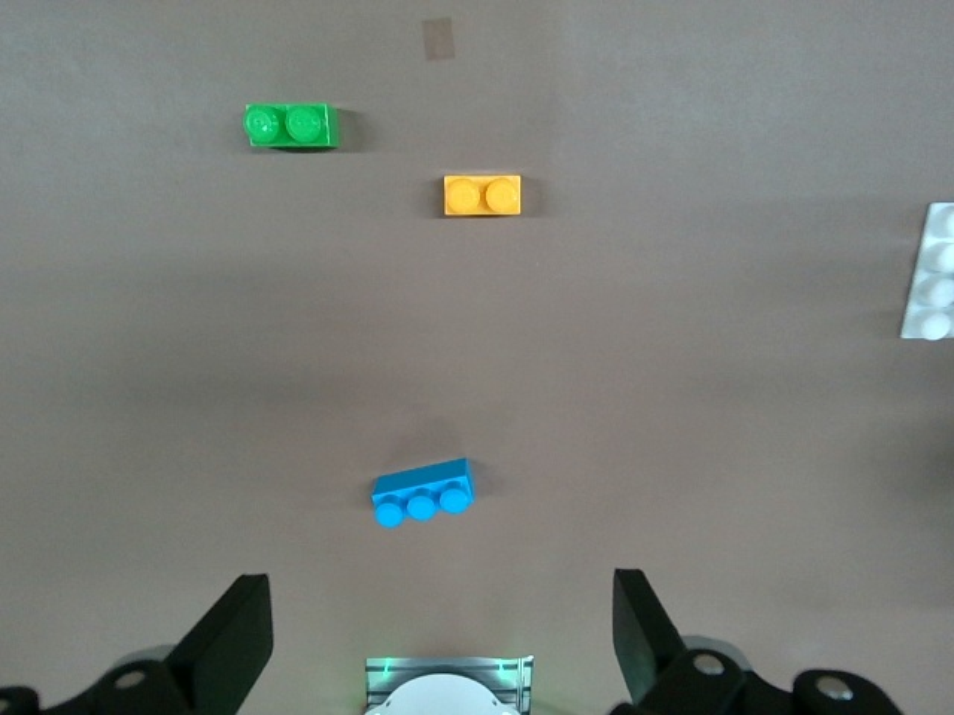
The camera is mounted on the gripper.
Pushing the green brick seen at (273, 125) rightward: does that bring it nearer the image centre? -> yes
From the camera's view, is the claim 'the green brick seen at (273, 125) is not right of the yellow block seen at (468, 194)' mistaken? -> no
